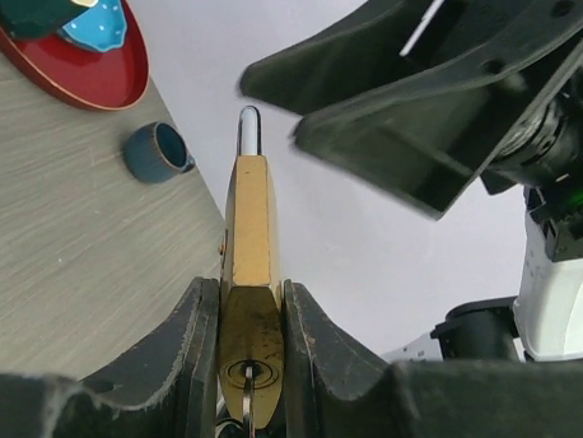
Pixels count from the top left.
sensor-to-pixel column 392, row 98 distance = 18.8 cm
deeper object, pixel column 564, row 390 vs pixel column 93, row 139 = pixel column 93, row 139
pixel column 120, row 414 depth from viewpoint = 4.0 cm
